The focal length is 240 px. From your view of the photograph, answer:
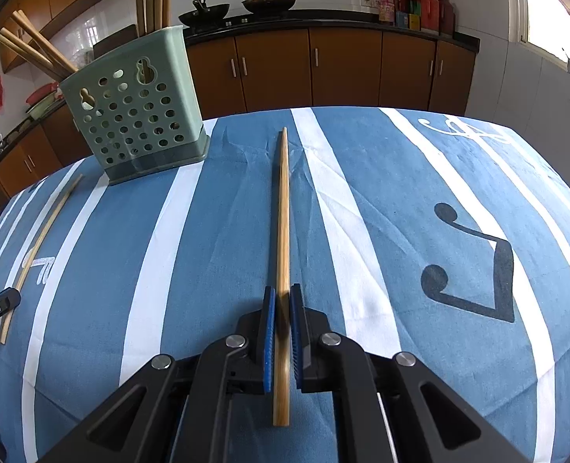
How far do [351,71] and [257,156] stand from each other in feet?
4.169

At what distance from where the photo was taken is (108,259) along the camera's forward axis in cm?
16.0

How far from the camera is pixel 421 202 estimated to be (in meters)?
0.176

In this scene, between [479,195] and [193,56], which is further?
[193,56]

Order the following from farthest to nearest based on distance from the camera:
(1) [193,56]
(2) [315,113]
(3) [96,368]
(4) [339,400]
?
(1) [193,56] > (2) [315,113] > (3) [96,368] > (4) [339,400]

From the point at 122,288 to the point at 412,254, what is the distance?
0.204 metres

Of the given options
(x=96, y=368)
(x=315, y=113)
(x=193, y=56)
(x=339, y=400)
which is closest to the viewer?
(x=339, y=400)

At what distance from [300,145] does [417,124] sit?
0.184m

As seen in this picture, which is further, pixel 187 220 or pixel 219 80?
pixel 219 80

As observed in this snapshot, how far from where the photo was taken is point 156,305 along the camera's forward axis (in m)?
0.132

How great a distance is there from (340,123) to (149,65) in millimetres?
224

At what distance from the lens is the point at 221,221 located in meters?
0.176

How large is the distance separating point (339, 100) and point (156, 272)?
1.425m

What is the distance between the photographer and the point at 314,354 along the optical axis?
0.070 meters

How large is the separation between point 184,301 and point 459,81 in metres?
1.876

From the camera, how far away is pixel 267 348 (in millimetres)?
73

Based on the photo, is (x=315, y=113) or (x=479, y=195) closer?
(x=479, y=195)

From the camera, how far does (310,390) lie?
6.1 cm

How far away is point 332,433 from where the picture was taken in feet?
0.268

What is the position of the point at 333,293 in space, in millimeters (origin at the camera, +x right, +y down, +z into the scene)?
(27, 35, 132)

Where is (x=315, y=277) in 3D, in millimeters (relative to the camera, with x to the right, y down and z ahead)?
(18, 27, 140)

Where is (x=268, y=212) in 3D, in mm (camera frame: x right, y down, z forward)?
(-12, -14, 178)

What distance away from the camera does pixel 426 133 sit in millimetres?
259
